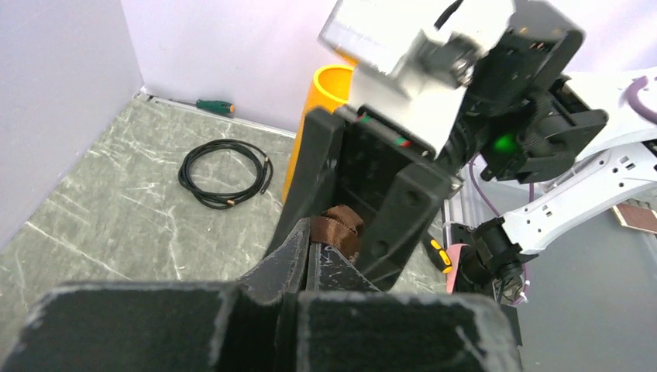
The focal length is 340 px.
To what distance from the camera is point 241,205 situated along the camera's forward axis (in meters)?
0.617

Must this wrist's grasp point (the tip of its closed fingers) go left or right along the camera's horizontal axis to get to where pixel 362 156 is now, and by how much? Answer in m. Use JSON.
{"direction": "right", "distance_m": 0.025}

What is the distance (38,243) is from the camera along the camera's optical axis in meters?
0.505

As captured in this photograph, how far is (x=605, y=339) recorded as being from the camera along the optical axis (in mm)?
599

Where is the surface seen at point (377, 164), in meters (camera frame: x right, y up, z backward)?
(0.027, 0.012, -0.177)

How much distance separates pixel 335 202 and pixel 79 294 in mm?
180

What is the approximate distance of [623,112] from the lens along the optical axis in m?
0.267

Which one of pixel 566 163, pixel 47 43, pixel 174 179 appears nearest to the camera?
pixel 566 163

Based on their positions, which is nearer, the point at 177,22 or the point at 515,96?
the point at 515,96

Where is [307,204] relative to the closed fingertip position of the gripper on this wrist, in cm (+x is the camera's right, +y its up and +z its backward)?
(-0.5, 0.8, -4.0)

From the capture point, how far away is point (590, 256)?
2.331 feet

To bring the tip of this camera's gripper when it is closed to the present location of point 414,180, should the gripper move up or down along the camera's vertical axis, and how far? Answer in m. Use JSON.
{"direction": "up", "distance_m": 0.021}

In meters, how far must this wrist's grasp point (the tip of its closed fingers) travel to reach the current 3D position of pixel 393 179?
0.053

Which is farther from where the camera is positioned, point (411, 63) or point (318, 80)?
point (318, 80)

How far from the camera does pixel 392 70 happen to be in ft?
0.431

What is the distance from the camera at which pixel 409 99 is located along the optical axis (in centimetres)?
16.0

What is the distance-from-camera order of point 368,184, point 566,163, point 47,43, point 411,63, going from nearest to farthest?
1. point 411,63
2. point 368,184
3. point 566,163
4. point 47,43

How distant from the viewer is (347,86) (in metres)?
0.486

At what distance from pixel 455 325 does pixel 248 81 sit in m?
0.748

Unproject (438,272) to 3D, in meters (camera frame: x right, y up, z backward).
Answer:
(0.204, -0.155, -0.614)

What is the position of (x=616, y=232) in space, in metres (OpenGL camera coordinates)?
(0.673, -0.104, -0.770)

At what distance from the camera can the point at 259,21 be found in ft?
1.994

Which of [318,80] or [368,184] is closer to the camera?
[368,184]

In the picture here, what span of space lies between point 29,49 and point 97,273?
33.2 centimetres

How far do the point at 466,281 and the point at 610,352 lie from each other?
0.913ft

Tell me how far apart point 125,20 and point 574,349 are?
1.025 metres

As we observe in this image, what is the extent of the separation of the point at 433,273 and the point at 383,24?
1.822ft
